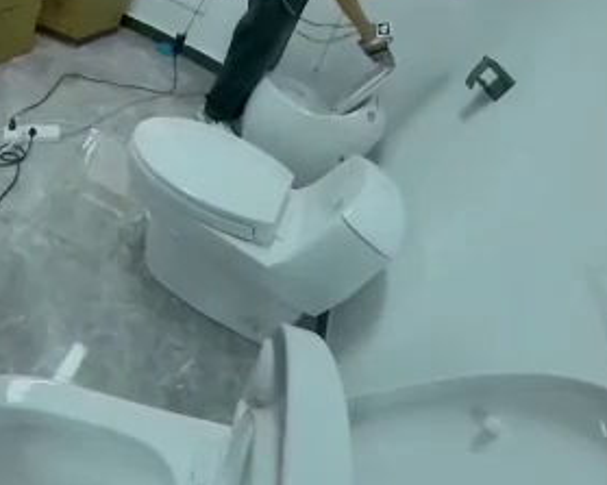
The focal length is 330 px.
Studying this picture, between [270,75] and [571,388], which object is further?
[270,75]

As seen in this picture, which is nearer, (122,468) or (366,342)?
(122,468)

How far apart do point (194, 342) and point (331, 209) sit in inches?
23.26

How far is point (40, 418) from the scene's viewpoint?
362 mm

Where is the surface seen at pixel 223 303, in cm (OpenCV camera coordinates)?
(-25.6, 18.5, 102.2)

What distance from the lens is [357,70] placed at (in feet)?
6.861

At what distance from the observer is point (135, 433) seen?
40.4 centimetres

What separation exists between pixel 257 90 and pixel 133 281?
110.6 cm

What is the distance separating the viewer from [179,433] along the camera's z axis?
429 millimetres

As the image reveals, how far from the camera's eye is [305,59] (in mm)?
2121

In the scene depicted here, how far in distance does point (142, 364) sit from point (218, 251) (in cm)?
40.0

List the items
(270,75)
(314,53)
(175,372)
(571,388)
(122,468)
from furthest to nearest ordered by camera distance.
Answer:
1. (314,53)
2. (270,75)
3. (175,372)
4. (122,468)
5. (571,388)

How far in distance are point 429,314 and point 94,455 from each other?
0.761 m

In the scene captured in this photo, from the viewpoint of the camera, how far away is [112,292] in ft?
3.094

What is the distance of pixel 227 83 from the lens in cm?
169.5

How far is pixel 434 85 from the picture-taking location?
1794 millimetres

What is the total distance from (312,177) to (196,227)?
1017mm

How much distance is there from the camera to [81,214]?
105.5cm

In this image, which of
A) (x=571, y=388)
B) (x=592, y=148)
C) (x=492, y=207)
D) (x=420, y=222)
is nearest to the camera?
(x=571, y=388)

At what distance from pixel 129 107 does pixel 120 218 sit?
0.732 m

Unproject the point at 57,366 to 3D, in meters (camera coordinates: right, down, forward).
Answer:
(-0.657, 0.282, 0.720)

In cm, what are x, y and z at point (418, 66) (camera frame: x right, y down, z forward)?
(64.4, -106.3, 187.7)

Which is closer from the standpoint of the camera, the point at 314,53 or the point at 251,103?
the point at 251,103
